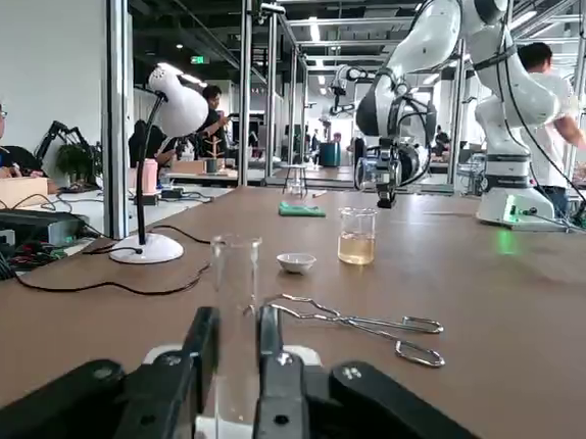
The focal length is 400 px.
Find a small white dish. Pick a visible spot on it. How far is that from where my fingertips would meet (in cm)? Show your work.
Where the fingertips would meet: pixel (240, 328), depth: about 15.6 cm
Small white dish: pixel (294, 262), depth: about 66.8 cm
Forward = object depth - fingertip depth = 66.8 - 15.6 = 51.2 cm
Right of the fingertips: about 6.4 cm
Down from the fingertips: about 5.6 cm
Distance = sqrt(forward^2 + right^2 + down^2) = sqrt(51.2^2 + 6.4^2 + 5.6^2) = 51.9 cm
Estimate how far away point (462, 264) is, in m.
0.76
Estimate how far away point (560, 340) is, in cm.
46.0
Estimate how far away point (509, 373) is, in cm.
38.9
